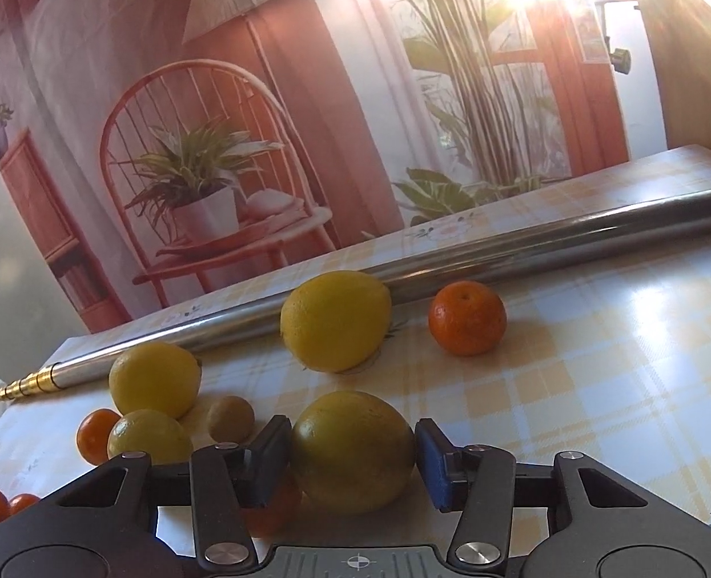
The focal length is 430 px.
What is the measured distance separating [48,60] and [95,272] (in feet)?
1.620

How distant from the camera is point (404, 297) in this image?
26.5 centimetres

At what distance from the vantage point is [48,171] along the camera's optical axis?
72.6 centimetres

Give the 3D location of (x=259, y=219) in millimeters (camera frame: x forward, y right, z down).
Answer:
(729, -167, -123)

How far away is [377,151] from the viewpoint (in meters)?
0.641

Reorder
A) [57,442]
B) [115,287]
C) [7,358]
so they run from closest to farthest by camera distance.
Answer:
[57,442] → [115,287] → [7,358]

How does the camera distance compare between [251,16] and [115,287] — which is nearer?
[251,16]

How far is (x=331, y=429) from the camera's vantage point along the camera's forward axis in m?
0.122

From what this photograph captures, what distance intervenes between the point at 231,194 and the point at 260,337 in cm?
47.9

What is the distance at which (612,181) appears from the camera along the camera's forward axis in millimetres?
339

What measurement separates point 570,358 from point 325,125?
0.554 meters

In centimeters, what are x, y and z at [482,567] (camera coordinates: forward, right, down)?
(5.2, 1.9, 4.1)

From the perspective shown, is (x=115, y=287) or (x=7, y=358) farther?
(x=7, y=358)

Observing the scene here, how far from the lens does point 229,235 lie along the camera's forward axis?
0.755 m

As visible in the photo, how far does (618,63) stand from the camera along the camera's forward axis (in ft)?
1.814

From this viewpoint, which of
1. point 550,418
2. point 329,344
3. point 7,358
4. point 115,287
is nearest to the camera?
point 550,418

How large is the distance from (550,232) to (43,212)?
100.8cm

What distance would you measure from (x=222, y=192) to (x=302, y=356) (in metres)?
0.567

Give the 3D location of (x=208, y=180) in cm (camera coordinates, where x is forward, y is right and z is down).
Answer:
(70.5, -25.7, -19.5)

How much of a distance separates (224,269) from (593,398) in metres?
0.734

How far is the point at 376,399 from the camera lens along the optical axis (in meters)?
0.134

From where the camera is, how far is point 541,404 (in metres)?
0.165

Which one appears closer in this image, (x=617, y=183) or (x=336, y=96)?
(x=617, y=183)
